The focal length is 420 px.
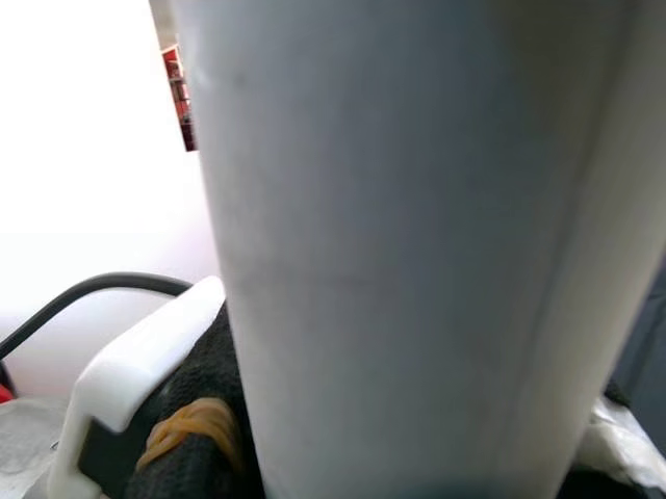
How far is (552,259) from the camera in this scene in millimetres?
47

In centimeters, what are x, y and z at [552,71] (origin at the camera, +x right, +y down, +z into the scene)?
(2.2, -1.7, 4.1)

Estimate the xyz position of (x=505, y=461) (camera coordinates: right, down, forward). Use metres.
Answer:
(0.025, 0.032, 0.061)

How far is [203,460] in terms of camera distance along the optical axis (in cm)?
6.1

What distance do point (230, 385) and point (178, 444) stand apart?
11 millimetres

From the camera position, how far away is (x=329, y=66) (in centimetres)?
4.3

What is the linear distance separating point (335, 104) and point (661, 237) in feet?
0.148

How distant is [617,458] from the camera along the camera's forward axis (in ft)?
0.208

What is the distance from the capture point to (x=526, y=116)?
0.042 m

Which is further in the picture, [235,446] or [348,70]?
[235,446]

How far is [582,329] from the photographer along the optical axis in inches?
2.08

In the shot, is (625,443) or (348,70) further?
(625,443)

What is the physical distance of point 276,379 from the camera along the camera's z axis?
0.200 ft

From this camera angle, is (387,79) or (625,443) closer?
(387,79)

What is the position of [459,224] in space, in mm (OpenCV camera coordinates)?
(14, -2, 45)

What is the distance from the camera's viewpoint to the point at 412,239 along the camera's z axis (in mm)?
46

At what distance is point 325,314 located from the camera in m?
0.053

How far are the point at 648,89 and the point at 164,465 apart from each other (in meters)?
0.076

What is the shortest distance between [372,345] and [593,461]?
44 mm

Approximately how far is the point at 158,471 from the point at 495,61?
6.8cm
